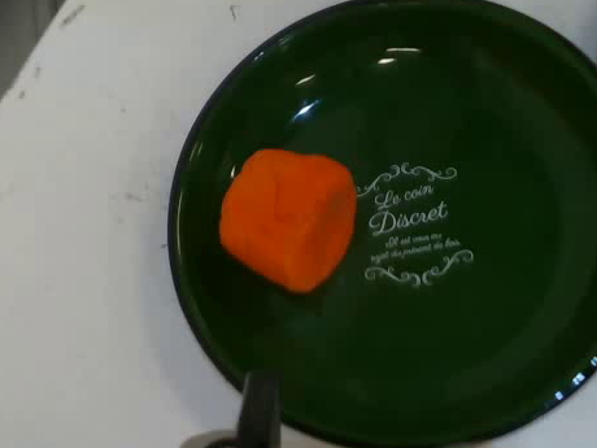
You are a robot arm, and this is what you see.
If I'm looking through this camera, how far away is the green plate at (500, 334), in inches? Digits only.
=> 14.2
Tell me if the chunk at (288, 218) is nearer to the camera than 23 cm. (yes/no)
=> no
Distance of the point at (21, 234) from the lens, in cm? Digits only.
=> 42.8
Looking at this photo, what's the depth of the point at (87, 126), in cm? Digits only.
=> 44.2
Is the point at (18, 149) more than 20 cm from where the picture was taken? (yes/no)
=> yes
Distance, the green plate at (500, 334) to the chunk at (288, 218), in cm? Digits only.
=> 11.2
